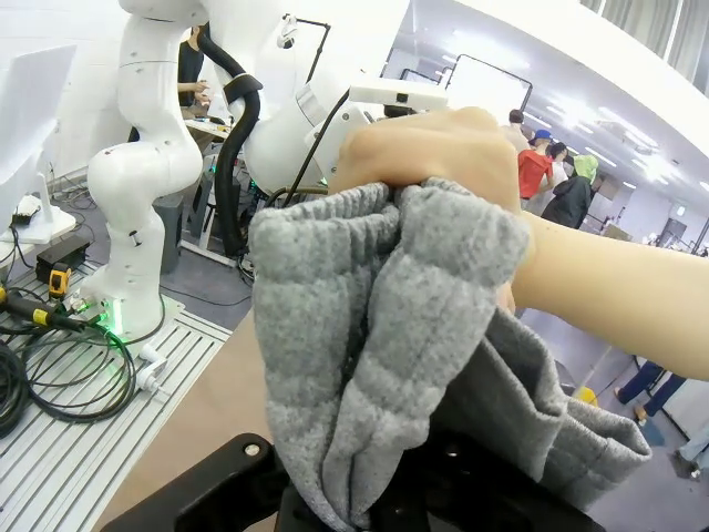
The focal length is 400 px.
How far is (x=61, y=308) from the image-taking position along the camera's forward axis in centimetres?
61.0

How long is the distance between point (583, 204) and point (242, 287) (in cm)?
329.9

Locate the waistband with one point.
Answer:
(377, 321)

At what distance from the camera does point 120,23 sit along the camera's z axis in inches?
90.34

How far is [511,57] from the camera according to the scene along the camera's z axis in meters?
4.229

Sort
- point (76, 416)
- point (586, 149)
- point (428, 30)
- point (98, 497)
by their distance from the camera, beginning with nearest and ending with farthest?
point (98, 497), point (76, 416), point (428, 30), point (586, 149)

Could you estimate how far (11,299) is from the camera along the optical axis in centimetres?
59.8

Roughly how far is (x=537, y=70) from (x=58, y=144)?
516.4 cm

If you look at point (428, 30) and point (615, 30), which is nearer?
point (615, 30)

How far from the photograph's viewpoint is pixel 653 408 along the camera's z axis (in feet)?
8.156

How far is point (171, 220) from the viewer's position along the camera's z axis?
206.1cm

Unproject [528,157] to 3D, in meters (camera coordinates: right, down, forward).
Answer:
(1.668, -1.125, 3.477)

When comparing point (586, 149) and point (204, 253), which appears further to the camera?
point (586, 149)

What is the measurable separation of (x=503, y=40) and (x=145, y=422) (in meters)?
4.826

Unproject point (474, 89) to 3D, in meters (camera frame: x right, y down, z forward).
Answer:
(1.349, -2.091, 4.032)

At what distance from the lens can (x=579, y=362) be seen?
3138mm

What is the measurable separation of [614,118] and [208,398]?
5.723 m

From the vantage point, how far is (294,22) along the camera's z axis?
2162 mm
